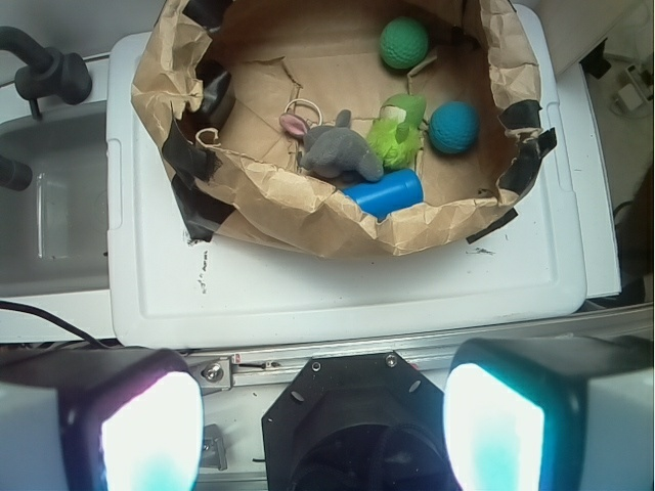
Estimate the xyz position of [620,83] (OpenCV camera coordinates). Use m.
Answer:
(0.298, -0.161, 0.286)

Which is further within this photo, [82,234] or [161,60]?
[82,234]

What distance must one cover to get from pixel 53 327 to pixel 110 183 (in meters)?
0.14

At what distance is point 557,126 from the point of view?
285 mm

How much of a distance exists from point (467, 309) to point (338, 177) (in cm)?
15.2

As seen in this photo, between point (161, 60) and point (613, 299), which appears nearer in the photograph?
point (161, 60)

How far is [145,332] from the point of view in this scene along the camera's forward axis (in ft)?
0.92

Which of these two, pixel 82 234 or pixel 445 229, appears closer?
pixel 445 229

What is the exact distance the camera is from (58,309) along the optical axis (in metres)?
0.29

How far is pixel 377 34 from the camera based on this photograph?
29.7 cm

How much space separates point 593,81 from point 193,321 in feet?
1.39

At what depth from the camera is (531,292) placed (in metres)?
0.27

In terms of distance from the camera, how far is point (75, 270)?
0.29 metres

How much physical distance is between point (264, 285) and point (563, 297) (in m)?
0.25

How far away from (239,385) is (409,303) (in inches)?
6.08

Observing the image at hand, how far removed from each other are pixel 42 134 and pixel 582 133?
0.50 meters

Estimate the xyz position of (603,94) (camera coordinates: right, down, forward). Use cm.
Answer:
(27.4, -14.6, 28.6)

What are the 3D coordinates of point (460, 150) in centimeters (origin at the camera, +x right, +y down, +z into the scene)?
(12.1, -8.1, 27.1)

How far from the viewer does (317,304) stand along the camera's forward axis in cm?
27.8

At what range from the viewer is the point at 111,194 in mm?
288

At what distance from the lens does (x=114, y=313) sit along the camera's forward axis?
28.1cm
